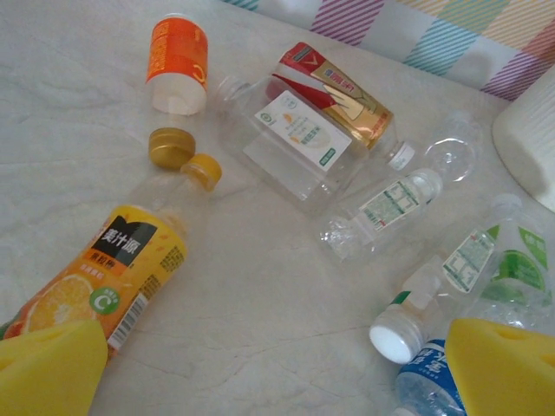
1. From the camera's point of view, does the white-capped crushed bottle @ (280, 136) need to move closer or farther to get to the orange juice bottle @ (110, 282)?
closer
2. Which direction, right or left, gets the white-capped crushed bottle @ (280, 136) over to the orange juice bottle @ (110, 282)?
left
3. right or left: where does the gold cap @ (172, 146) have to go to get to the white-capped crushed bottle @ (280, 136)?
right
